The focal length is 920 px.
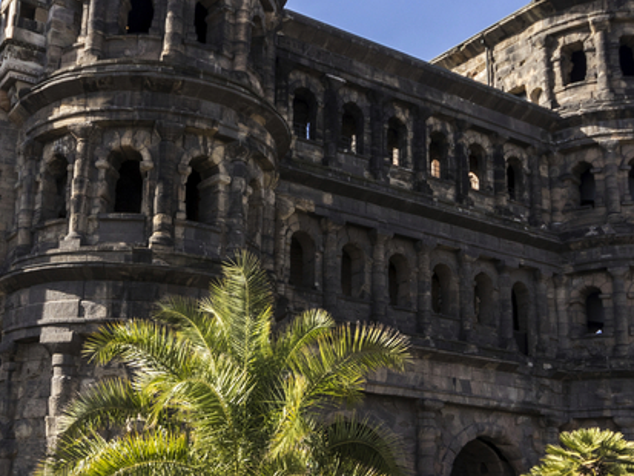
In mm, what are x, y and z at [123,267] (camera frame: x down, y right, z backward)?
(616, -4040, -18758)

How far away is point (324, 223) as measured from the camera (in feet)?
81.8

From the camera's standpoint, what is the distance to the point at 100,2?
21.3m

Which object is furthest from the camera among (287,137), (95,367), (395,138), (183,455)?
(395,138)

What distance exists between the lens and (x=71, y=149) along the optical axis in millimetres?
20163

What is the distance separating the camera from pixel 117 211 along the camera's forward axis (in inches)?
824

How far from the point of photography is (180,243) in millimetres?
19492

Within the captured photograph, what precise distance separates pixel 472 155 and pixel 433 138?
1.56 metres

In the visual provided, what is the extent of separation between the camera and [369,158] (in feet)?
87.8

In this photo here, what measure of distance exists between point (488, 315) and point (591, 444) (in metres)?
13.4

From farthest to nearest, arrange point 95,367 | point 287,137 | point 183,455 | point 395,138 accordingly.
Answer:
point 395,138 > point 287,137 > point 95,367 > point 183,455

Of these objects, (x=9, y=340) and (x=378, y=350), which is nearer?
(x=378, y=350)

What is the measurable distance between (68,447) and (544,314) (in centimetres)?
2066

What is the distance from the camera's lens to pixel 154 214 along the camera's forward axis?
64.0 ft

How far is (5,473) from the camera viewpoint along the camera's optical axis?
60.0 ft

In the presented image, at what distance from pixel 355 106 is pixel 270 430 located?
55.3 ft

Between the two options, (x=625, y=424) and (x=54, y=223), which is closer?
(x=54, y=223)

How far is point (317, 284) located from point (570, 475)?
1033 cm

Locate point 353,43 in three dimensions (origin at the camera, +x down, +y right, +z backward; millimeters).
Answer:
(-5622, 964, -27247)

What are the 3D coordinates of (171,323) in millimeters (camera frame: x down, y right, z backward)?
(1723, -2989, -18415)

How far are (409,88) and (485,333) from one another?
772 cm

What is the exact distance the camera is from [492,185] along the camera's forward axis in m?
29.8
